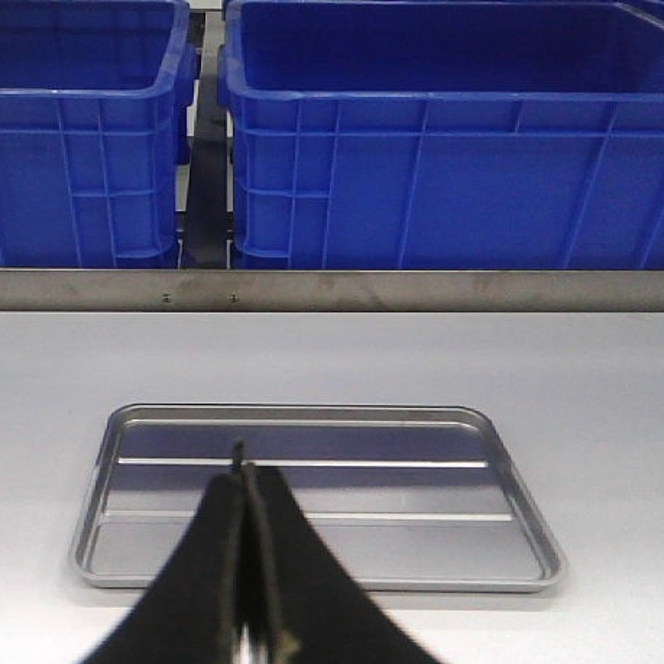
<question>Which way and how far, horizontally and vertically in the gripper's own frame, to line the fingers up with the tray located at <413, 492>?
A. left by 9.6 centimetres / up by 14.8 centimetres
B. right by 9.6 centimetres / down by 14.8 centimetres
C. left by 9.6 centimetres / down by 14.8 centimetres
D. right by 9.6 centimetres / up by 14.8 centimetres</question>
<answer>B</answer>
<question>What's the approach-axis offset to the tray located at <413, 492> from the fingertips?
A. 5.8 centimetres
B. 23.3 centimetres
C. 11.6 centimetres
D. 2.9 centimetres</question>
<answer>B</answer>
